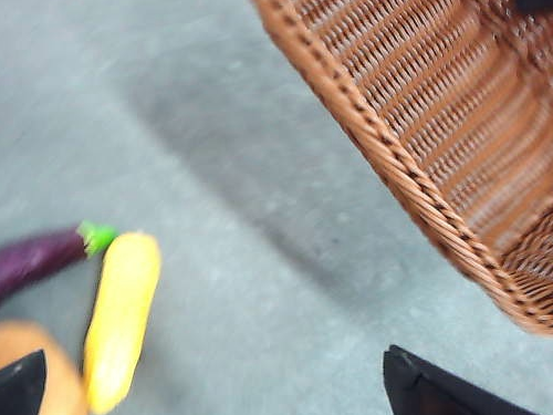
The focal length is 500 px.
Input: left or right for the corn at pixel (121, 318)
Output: left
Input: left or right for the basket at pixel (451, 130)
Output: right
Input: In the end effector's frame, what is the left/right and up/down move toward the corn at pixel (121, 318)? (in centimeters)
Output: left by 6.7, down by 8.7
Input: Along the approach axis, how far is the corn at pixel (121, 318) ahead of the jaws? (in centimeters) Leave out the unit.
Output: 20.0
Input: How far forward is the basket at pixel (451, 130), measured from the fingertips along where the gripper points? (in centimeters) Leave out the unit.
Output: 25.7
